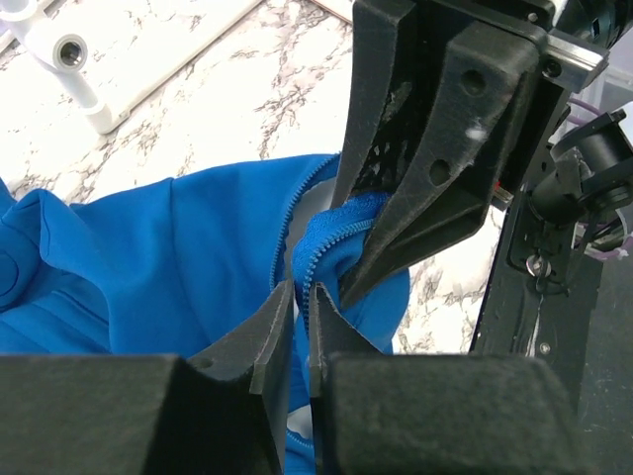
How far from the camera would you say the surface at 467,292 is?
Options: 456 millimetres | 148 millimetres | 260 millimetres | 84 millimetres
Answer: 456 millimetres
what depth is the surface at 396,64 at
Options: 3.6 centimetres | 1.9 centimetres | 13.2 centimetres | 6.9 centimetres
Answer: 13.2 centimetres
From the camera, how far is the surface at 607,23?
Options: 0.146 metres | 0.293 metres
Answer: 0.146 metres
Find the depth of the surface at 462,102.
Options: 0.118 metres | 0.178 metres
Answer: 0.118 metres
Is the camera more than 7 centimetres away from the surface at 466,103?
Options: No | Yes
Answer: Yes
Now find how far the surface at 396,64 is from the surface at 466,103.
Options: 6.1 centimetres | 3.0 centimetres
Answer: 3.0 centimetres
